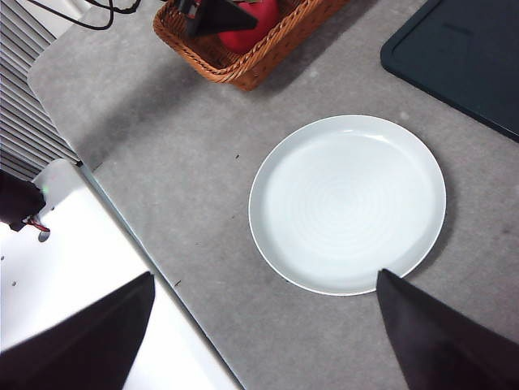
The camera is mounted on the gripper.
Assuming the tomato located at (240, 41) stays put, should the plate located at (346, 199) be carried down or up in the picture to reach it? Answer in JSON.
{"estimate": "up"}
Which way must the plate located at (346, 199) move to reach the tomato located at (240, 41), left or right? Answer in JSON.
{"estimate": "left"}
